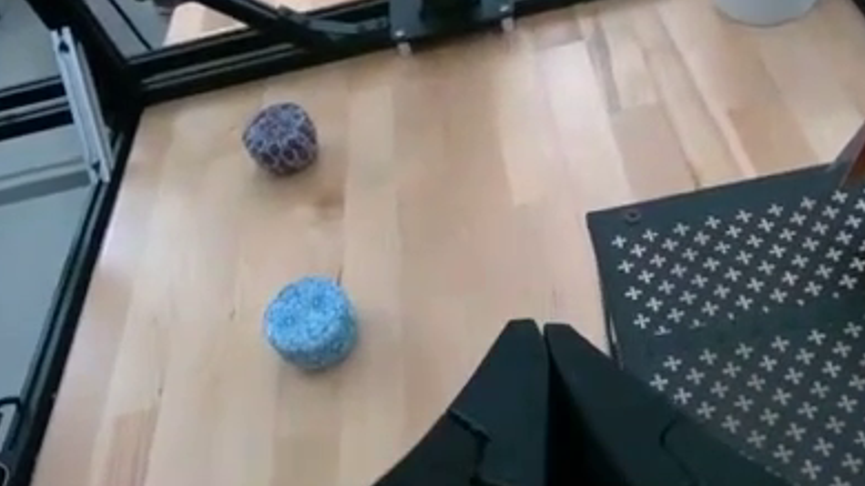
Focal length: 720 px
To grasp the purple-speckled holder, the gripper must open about 2.4 inches.
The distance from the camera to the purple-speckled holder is 24.8 inches.
